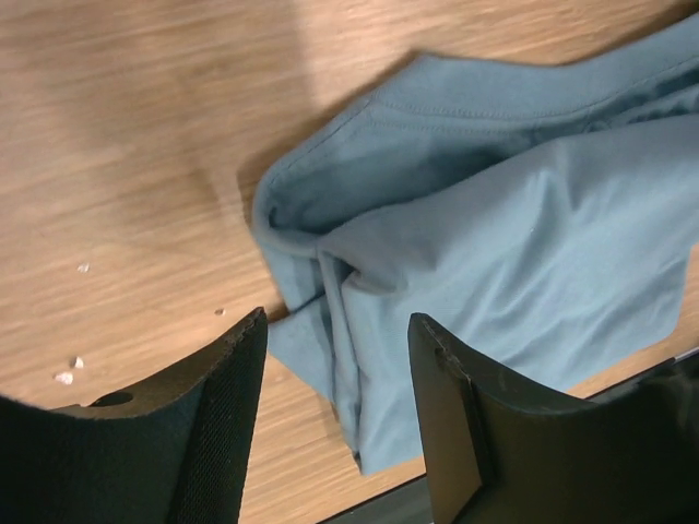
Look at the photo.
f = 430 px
From the camera, how far is the surface at (203, 424)?
Answer: 8.0 cm.
For the log: distance between the surface at (504, 419) and the surface at (275, 67)?
Answer: 13.3 cm.
Where along the depth axis is the surface at (19, 127), counting from the camera?
Answer: 13.1 cm.
Please tell me whether the surface at (504, 419) or the surface at (679, 214) is farther from the camera.
Answer: The surface at (679, 214).
Who's farther from the camera here, the surface at (552, 138) or the surface at (76, 276)?
Answer: The surface at (552, 138).
depth from camera for the surface at (275, 67)
Answer: 14.8 cm.
